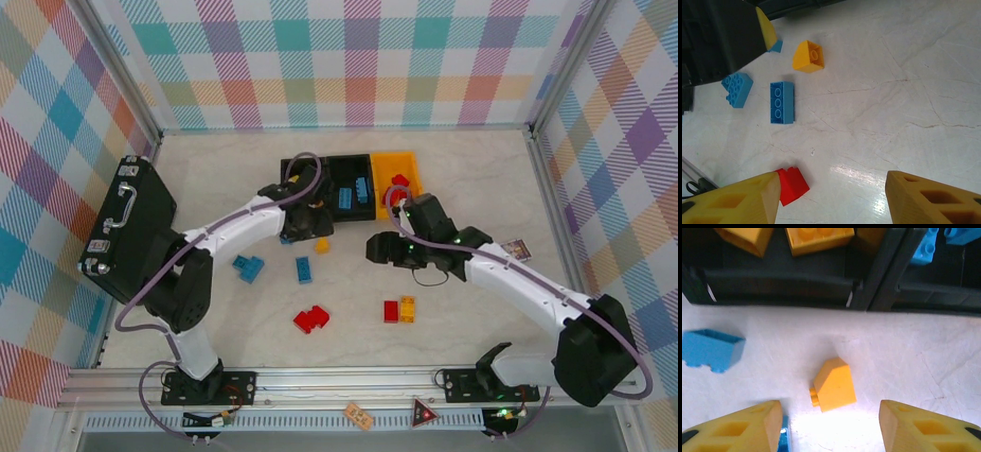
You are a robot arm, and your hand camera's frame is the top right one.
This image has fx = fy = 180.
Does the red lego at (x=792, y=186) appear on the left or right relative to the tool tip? Left.
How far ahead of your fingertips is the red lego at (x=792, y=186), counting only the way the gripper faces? 4.6 inches.
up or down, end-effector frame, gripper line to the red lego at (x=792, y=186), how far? Down: 5.3 inches.
